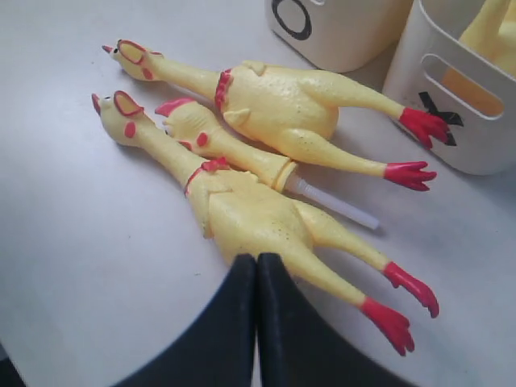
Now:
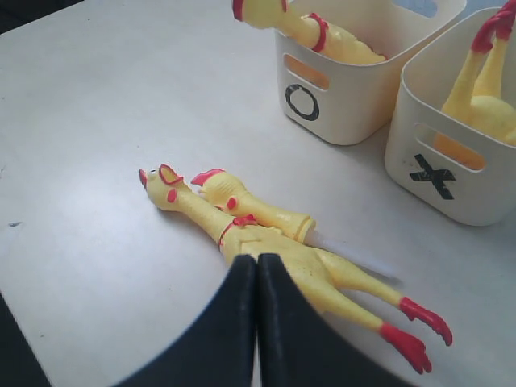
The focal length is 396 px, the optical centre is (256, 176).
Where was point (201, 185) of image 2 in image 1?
[166, 115]
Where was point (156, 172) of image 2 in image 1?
[110, 99]
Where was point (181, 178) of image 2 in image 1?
[142, 109]
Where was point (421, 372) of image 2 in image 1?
[403, 353]
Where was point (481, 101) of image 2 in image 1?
[512, 29]
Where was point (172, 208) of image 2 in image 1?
[130, 143]
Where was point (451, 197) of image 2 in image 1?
[454, 144]
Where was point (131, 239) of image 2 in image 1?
[85, 176]
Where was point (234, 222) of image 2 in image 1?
[203, 167]
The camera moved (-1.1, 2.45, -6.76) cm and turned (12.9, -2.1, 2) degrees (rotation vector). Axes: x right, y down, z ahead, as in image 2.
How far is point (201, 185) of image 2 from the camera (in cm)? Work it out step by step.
In image 1: (166, 115)
Lens distortion: small
Corrected for the turn = (166, 115) rotated by (-12.9, 2.1, -2) degrees = (181, 208)
Parallax in y = 208 - 185 = 23 px
Pixels from centre = 208 - 176 = 32 px
Depth = (focal length * move down - pixels from centre * move ahead) / parallax = (396 * 2.45 - 32 * (-6.76)) / 23 = (970.2 - (-216.32)) / 23 = 1186.52 / 23 = 51.6 cm
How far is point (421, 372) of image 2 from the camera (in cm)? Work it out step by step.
In image 1: (403, 353)
Lens distortion: small
Corrected for the turn = (403, 353) rotated by (-12.9, 2.1, -2) degrees = (451, 472)
Parallax in y = 472 - 372 = 100 px
Pixels from centre = 472 - 176 = 296 px
Depth = (focal length * move down - pixels from centre * move ahead) / parallax = (396 * 2.45 - 296 * (-6.76)) / 100 = (970.2 - (-2000.96)) / 100 = 2971.16 / 100 = 29.7 cm
